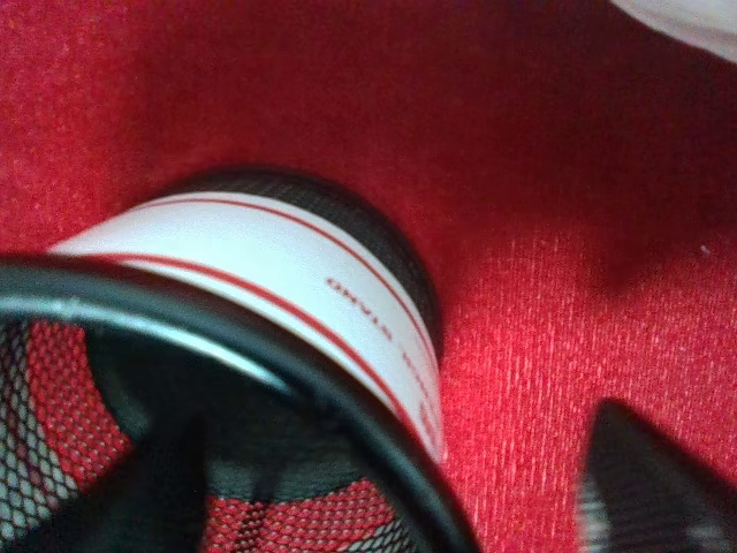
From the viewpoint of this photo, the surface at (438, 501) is 7.6 cm away.
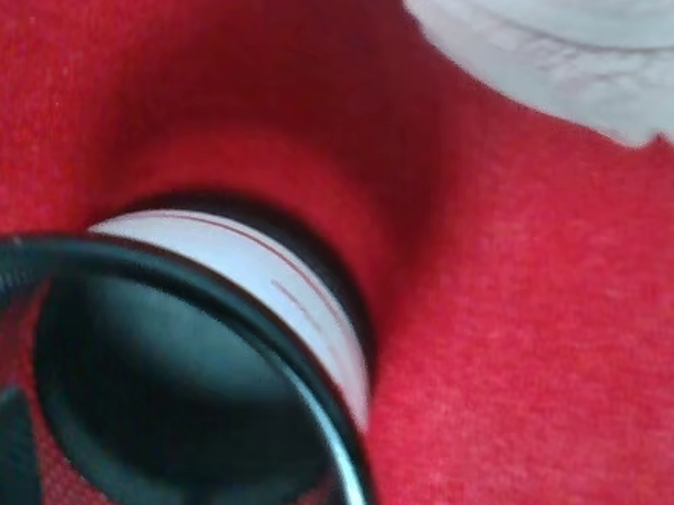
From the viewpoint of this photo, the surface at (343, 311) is 21.1 cm away.
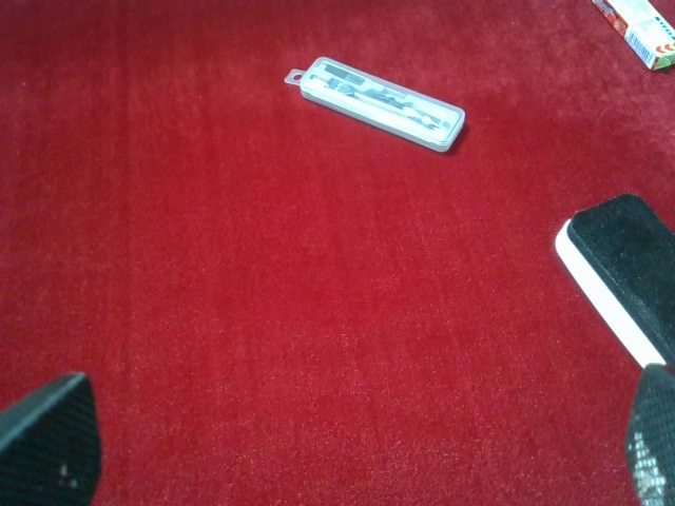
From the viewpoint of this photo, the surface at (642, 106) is 48.8 cm away.
